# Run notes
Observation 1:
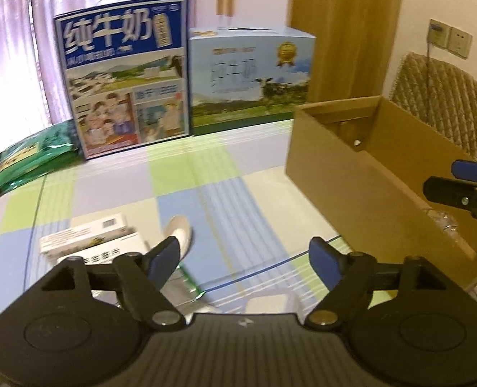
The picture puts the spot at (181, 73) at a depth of 16.8 in.
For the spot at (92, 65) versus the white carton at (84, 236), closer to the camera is the white carton at (84, 236).
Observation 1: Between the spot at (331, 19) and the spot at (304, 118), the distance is 18.9 in.
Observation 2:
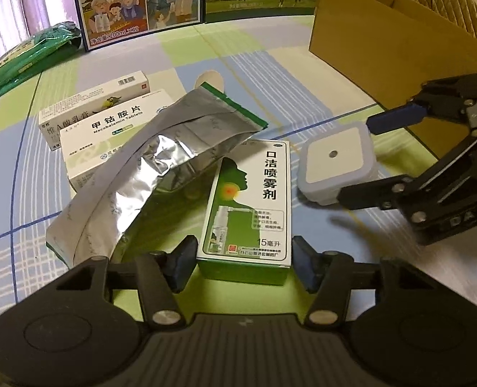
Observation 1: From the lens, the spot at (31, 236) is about 12.4 in away.
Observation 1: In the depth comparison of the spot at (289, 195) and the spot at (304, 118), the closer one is the spot at (304, 118).
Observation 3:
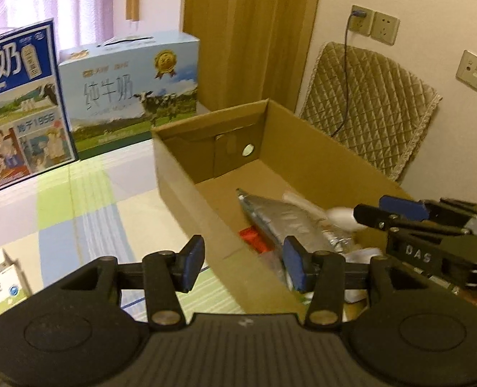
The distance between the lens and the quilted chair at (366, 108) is 26.4 in.
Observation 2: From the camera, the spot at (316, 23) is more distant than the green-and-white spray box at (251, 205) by 6.8 in.
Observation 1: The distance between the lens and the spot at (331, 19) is 23.4 in.
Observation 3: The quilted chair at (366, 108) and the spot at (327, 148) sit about 17.0 in from each other.
